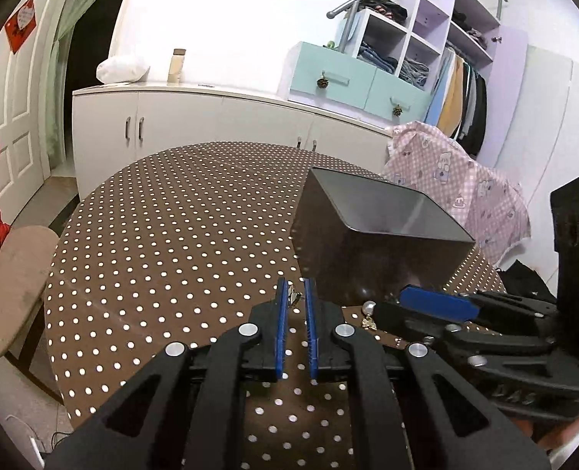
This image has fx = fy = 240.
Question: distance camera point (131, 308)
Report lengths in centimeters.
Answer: approx. 12 cm

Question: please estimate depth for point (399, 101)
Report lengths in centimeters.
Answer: approx. 95 cm

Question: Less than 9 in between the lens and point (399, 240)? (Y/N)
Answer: Y

